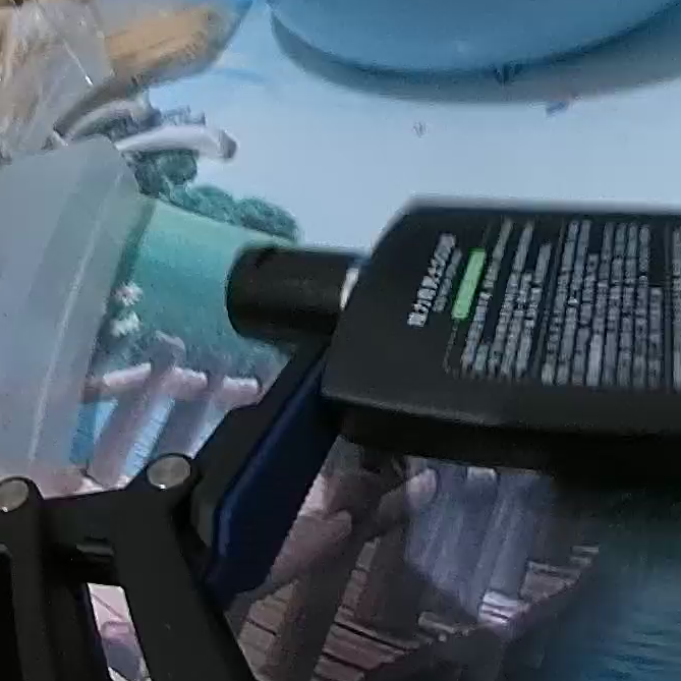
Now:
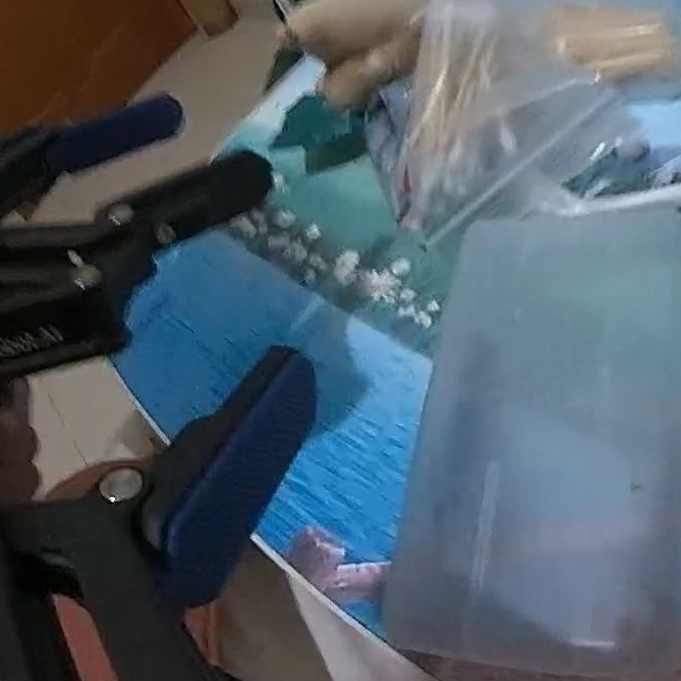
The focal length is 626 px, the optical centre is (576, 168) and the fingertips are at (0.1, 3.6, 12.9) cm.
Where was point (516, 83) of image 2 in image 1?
[45, 66]
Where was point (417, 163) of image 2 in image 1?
out of view
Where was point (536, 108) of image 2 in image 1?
[50, 81]
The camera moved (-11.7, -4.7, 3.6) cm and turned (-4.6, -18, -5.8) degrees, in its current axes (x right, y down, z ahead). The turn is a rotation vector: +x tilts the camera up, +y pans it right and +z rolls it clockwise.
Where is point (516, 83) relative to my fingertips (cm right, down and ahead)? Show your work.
Same point in image 1: (45, 66)
Lens distortion: too large to triangulate
Depth ≈ 18.5 cm
Right of the camera = (x - centre x) * depth / focal length = (516 - 576) * 18.5 / 626 = -1.8 cm
Down from the camera = (y - centre y) * depth / focal length = (83 - 168) * 18.5 / 626 = -2.5 cm
Offset = (right, down, depth) - fingertips = (-1.8, -2.5, 18.5) - (0.1, 3.6, 12.9) = (-1.9, -6.1, 5.6) cm
Would the fingertips close on that exact spot? no
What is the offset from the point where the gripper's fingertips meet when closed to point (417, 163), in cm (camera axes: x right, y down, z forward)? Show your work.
Same point in image 1: out of view, so can't triangulate
Depth ≈ 18.1 cm
Right of the camera = (x - centre x) * depth / focal length = (417 - 576) * 18.1 / 626 = -4.6 cm
Down from the camera = (y - centre y) * depth / focal length = (163 - 168) * 18.1 / 626 = -0.1 cm
Offset = (right, down, depth) - fingertips = (-4.6, -0.1, 18.1) - (0.1, 3.6, 12.9) = (-4.7, -3.7, 5.2) cm
Would the fingertips close on that exact spot? no
